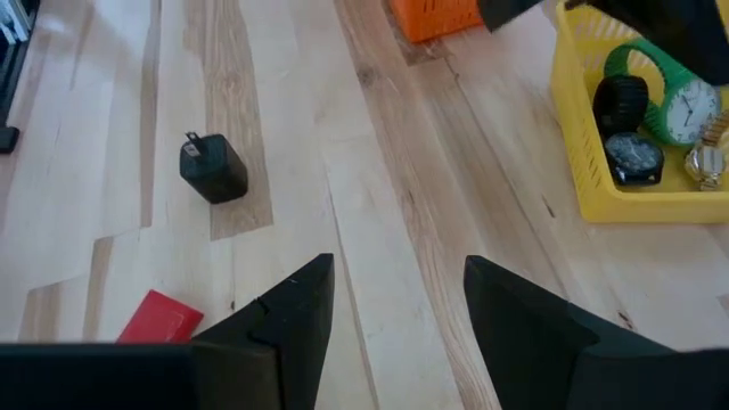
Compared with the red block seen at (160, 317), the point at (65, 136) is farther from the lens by 10.0 cm.
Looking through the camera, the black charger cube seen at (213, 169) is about 24.1 cm away.
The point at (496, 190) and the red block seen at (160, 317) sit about 22.9 cm from each other.
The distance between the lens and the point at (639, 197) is 18.5 cm.
